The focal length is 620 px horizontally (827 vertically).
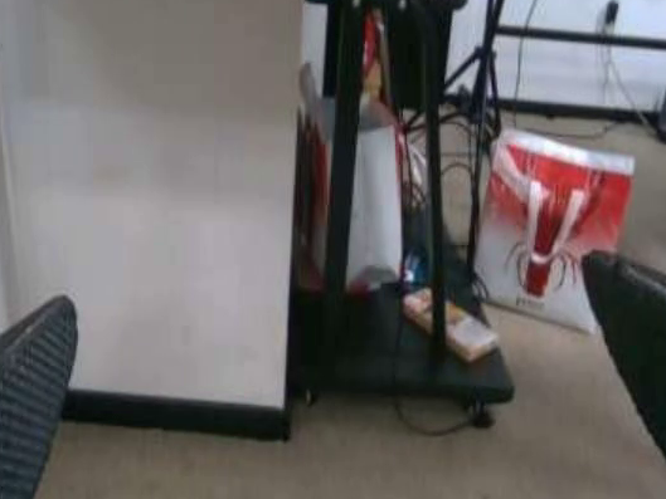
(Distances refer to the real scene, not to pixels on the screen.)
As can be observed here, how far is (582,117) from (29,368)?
10.782 feet

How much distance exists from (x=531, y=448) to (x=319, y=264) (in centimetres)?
47.1

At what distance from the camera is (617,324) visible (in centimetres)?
11.3

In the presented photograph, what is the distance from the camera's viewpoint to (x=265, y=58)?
0.867 metres

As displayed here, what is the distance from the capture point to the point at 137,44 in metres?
0.848

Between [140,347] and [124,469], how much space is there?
0.149 m

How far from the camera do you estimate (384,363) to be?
1.140m

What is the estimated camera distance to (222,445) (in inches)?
40.68

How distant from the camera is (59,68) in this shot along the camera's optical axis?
2.787 ft

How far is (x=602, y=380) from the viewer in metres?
1.332

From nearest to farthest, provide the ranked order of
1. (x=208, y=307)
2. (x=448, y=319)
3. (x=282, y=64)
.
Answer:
(x=282, y=64) → (x=208, y=307) → (x=448, y=319)

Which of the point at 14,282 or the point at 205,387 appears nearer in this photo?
the point at 14,282

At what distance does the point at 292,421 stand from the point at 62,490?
1.309 ft

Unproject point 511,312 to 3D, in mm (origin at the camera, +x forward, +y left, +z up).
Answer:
(1505, -420, -115)

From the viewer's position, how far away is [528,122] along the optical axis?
299.0 cm

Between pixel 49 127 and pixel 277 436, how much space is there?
535 millimetres

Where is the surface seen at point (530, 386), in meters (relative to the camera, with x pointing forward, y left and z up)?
(1.285, -0.397, -0.210)

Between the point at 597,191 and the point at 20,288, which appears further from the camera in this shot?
the point at 597,191

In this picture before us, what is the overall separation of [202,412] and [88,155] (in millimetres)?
377

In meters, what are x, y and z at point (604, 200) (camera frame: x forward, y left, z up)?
(1.384, -0.584, 0.079)

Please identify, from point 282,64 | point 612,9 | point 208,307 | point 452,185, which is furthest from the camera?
point 612,9

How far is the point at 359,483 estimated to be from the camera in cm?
100.9

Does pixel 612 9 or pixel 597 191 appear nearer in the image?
pixel 597 191
